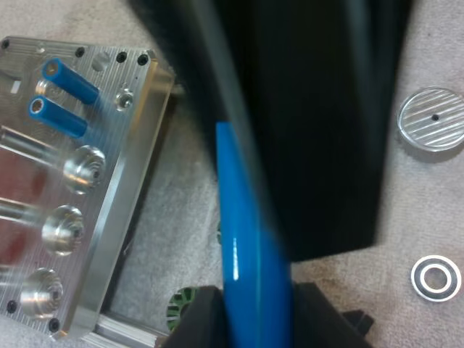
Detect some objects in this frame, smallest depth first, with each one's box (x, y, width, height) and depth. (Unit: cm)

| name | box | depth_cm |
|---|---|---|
| white black ring | [411, 255, 51, 47] | 29.6 |
| black plastic part | [342, 310, 32, 26] | 30.4 |
| round metal cap | [397, 87, 67, 65] | 30.4 |
| black plastic part | [49, 318, 11, 15] | 33.1 |
| black plastic part | [7, 300, 10, 14] | 34.9 |
| metal rod | [0, 125, 57, 41] | 35.5 |
| silver metal block | [0, 37, 174, 302] | 35.6 |
| metal rod | [0, 198, 39, 27] | 36.2 |
| black plastic part | [116, 51, 11, 12] | 37.4 |
| black plastic part | [75, 47, 10, 11] | 39.0 |

